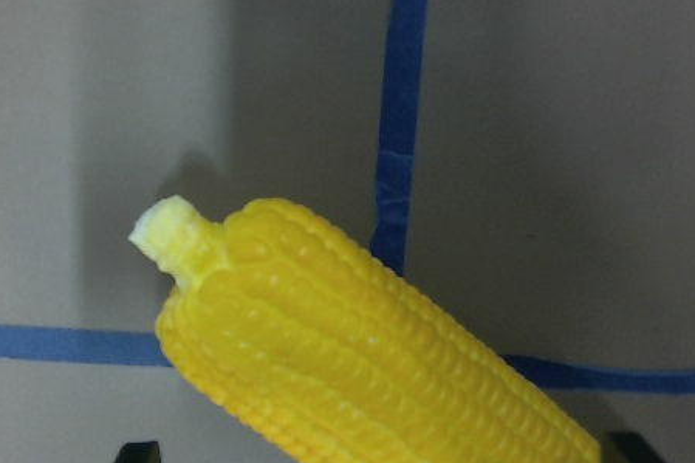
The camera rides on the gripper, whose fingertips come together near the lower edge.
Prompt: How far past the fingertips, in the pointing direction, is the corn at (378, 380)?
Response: 7mm.

